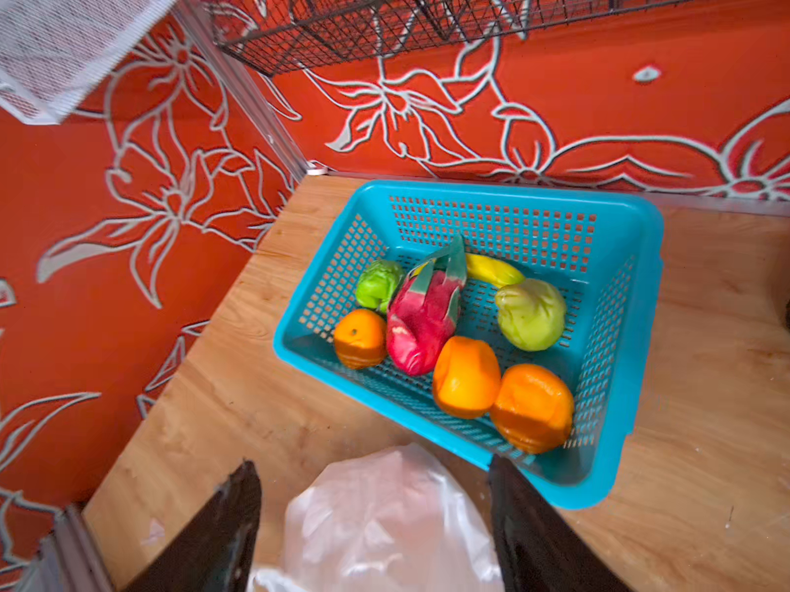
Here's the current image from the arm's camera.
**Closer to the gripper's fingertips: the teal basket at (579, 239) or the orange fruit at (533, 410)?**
the orange fruit

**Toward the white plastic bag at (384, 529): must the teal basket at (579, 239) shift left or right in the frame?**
left

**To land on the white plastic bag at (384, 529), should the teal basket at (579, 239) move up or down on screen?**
down

